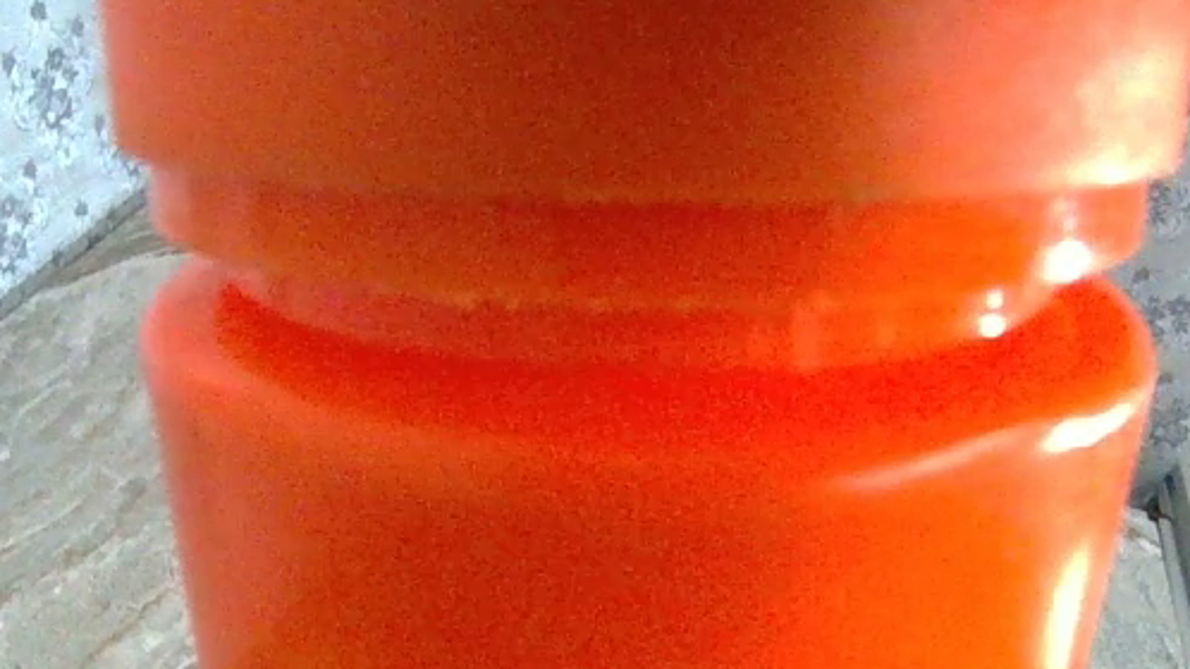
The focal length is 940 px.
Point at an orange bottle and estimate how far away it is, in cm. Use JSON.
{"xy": [651, 385], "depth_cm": 4.6}
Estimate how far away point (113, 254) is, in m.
0.581
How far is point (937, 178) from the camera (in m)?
0.043
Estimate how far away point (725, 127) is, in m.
0.041
